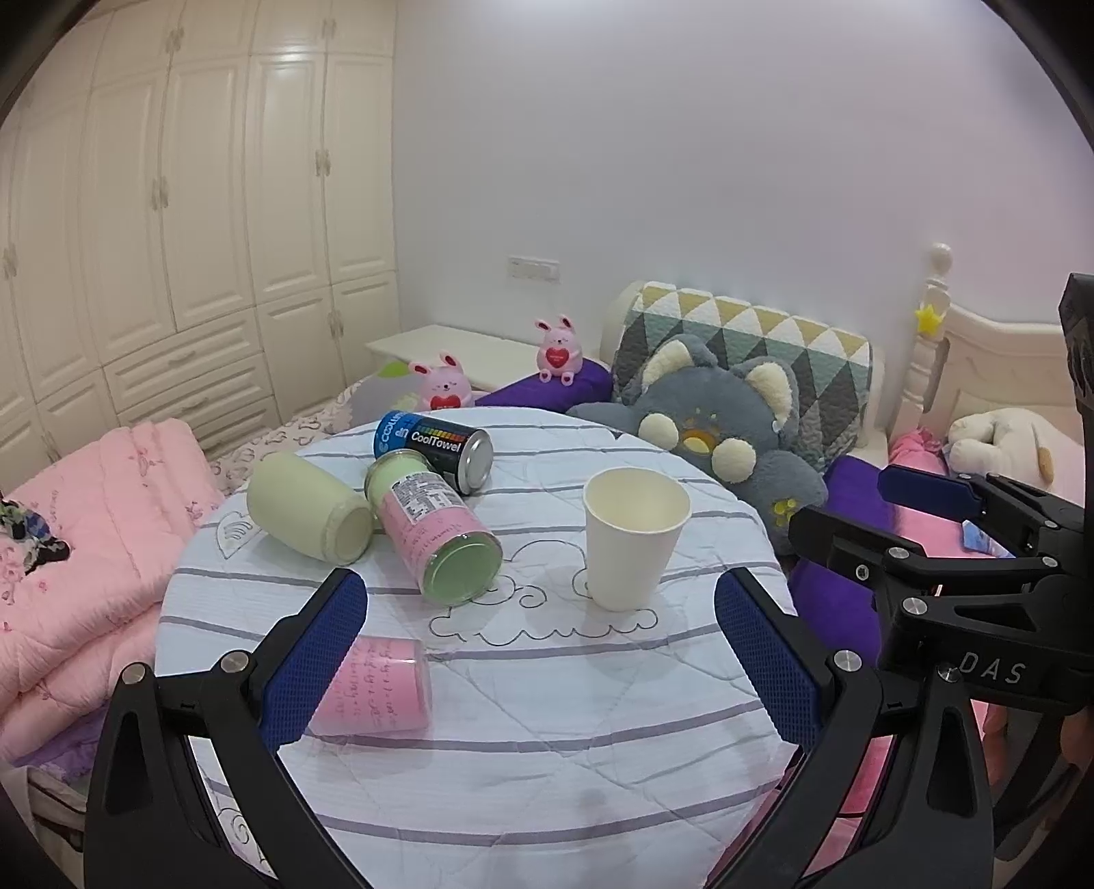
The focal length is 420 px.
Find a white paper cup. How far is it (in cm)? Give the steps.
Location: (636, 511)
Edges: (635, 468), (642, 606)
Span in the image = √((642 − 635)² + (606 − 468)²) = 138 px
True span ≈ 10.0 cm
Distance = focal length × true span / span in the image = 420 × 10.0 / 138 = 30.4 cm
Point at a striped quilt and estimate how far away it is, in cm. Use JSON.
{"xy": [590, 748], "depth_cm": 19.5}
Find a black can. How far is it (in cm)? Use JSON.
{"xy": [461, 452], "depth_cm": 37.9}
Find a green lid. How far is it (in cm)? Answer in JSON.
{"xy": [461, 572], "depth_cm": 28.3}
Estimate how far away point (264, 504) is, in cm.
30.1
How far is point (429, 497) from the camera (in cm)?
30.2
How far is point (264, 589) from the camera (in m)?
0.285
